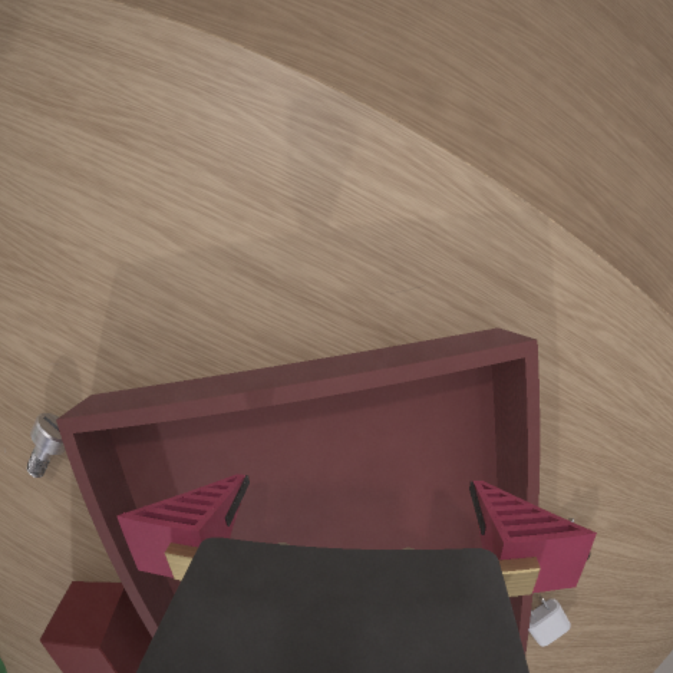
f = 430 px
three-part end effector move to the charger seen at column 548, row 622 = 14.0 cm right, then 18.9 cm down, then 5.9 cm forward
fingertip distance (the tray seen at column 322, row 449) = 6.3 cm
forward distance from the fingertips along the gripper's axis to the bolt seen at column 45, row 444 = 0.6 cm
the block seen at column 96, row 630 relative to gripper = 14.9 cm left, then 10.5 cm down, then 2.9 cm back
remaining TCP advance to point column 49, row 408 = 2.8 cm
the bolt seen at column 45, row 444 sideways correction = 16.4 cm left
point column 178, row 40 forward distance from tips along the gripper's axis = 7.0 cm
